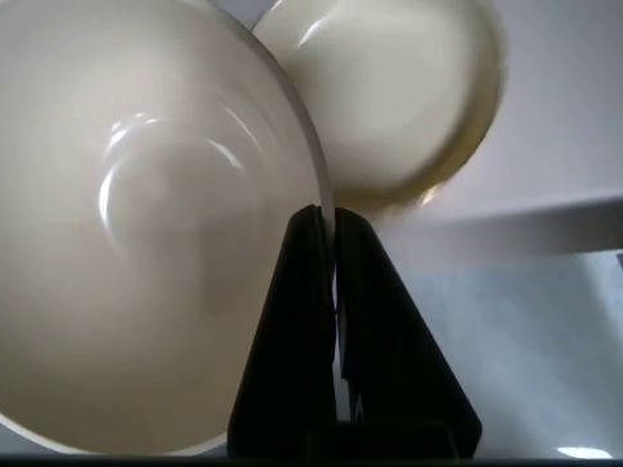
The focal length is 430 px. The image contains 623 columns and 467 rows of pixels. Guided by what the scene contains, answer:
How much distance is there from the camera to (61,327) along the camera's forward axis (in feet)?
0.588

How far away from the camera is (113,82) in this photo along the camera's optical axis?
6.96 inches

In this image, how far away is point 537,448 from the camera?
542 millimetres

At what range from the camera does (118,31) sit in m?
0.157

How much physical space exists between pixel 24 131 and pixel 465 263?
0.446 meters

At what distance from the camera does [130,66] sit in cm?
17.1

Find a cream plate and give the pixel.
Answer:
(396, 105)

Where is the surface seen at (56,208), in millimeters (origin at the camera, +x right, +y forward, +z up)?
(-118, 190, 12)

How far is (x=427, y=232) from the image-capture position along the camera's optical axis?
0.517m

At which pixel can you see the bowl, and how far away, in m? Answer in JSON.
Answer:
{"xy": [104, 222], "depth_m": 0.200}

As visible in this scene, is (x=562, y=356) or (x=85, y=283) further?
(x=562, y=356)

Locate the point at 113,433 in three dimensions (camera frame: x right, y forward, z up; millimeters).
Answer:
(-72, 150, -73)

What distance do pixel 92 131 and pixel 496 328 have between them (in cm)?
55.3

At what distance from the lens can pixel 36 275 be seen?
0.601 ft

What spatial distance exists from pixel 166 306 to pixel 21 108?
0.339 feet

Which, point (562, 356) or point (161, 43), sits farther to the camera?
point (562, 356)

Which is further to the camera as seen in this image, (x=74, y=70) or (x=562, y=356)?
(x=562, y=356)

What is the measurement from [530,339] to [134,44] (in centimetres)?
57.8

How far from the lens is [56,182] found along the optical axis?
18.8 centimetres
